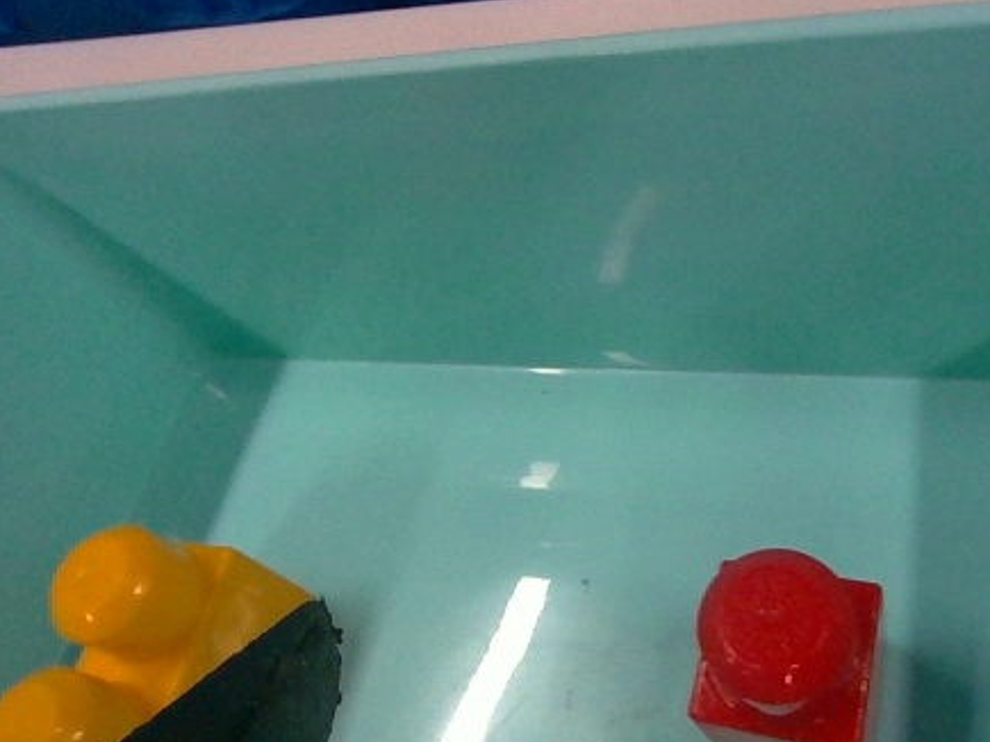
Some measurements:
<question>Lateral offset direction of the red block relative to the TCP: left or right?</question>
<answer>Right.</answer>
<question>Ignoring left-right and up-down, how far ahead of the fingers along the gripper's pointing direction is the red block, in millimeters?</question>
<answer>37 millimeters.</answer>
